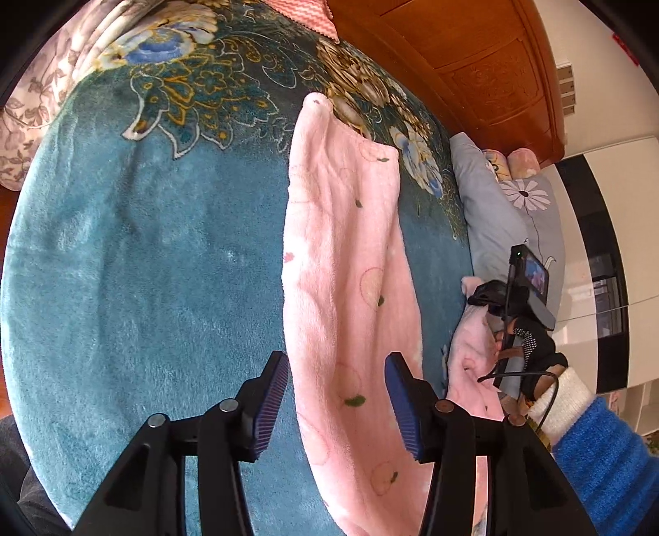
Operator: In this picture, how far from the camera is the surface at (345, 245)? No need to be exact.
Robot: 223 millimeters
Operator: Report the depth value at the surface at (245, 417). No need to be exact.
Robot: 74 millimeters
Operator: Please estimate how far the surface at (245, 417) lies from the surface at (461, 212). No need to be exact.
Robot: 699 millimeters
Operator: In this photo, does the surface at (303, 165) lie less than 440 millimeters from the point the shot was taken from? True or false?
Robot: True
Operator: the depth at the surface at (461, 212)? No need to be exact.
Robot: 604 millimeters
